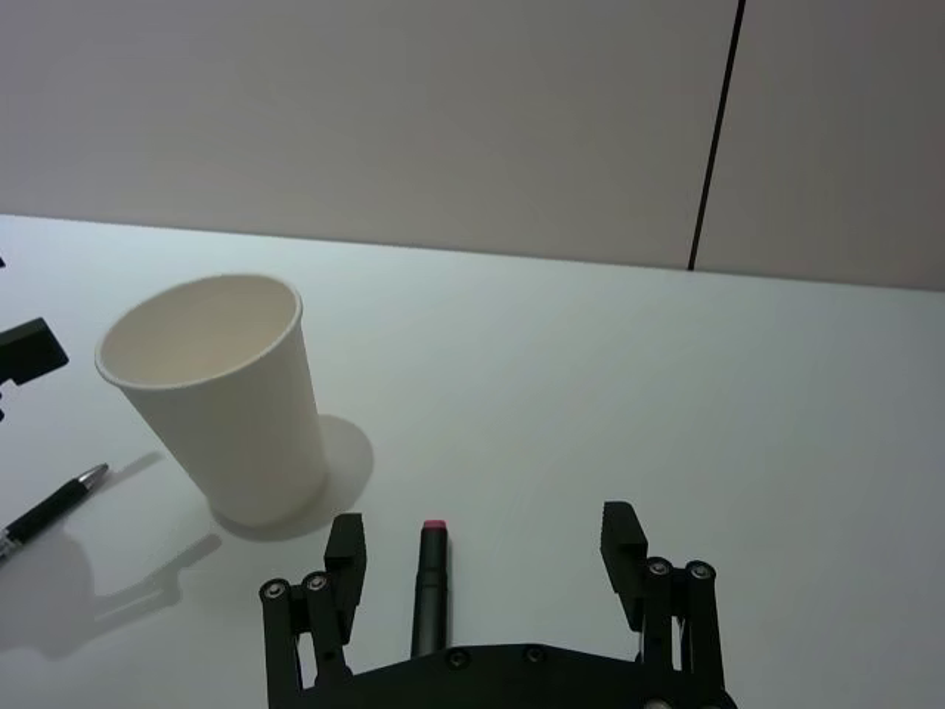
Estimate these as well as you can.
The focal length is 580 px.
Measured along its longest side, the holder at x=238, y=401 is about 131 mm.
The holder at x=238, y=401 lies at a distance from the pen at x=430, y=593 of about 120 mm.
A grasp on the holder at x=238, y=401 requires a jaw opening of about 81 mm.
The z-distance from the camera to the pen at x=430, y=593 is 262 mm.
